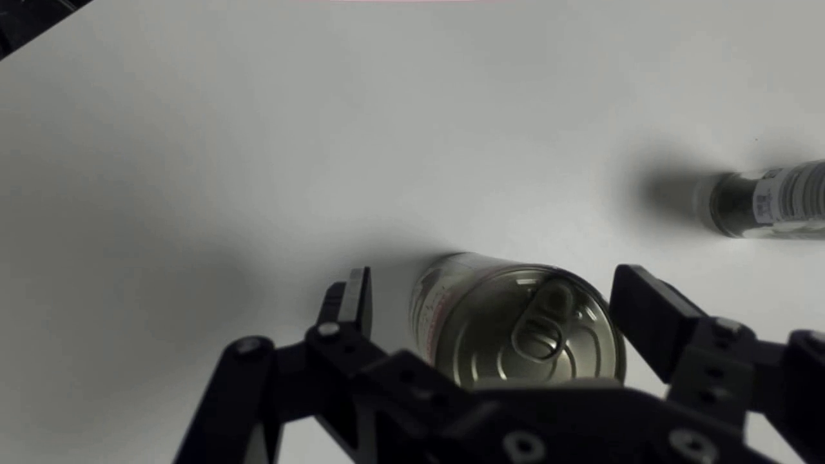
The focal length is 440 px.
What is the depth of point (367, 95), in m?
0.266
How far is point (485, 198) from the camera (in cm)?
27.2
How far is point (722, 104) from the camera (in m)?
0.285
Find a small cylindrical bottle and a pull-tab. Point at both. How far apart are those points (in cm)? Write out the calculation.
Small cylindrical bottle: at (766, 205), depth ≈ 24.4 cm
Pull-tab: at (539, 330), depth ≈ 16.7 cm
Gap across the image ≈ 15.7 cm
Depth gap = 24.4 - 16.7 = 7.7 cm
Total distance = √(gap across the image² + depth gap²) = √(15.7² + 7.7²) = 17.5 cm
